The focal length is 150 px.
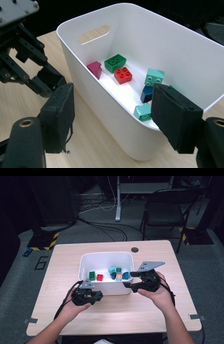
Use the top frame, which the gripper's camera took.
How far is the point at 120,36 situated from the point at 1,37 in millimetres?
260

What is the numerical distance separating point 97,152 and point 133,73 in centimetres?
20.9

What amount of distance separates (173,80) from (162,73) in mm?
43

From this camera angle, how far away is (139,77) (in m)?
0.382

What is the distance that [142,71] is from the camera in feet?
1.276

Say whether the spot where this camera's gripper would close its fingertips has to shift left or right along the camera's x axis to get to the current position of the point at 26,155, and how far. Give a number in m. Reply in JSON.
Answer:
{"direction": "left", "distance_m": 0.028}

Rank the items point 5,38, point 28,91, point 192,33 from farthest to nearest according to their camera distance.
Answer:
point 28,91 > point 192,33 > point 5,38

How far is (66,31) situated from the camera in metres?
0.285

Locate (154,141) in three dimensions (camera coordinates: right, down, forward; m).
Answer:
(0.046, 0.064, 0.171)

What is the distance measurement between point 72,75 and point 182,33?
0.218 meters

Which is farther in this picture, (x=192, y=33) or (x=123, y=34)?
(x=123, y=34)

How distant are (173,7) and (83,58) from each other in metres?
1.663

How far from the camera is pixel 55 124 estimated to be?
0.067 meters

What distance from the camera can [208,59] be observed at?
25.1 cm

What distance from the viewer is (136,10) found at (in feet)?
1.058

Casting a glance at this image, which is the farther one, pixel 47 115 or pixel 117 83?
pixel 117 83

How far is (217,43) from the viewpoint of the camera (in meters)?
0.232

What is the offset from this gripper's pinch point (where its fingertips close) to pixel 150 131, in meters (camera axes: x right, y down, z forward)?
(0.038, 0.040, 0.039)

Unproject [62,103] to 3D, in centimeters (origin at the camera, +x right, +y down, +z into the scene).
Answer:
(-2.4, 1.0, 7.3)

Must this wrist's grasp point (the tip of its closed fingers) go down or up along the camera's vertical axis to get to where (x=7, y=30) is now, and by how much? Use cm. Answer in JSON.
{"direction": "up", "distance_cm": 7.3}

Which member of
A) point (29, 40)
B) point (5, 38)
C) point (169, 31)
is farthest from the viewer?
point (169, 31)

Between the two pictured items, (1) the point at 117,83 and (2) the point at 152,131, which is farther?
(1) the point at 117,83

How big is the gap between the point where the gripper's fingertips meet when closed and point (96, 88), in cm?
9.6

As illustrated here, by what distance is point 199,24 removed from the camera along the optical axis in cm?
165.5

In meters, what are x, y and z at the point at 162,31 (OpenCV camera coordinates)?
(0.095, -0.102, 0.300)

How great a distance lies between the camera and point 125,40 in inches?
14.99

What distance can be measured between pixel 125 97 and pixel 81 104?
0.098 meters
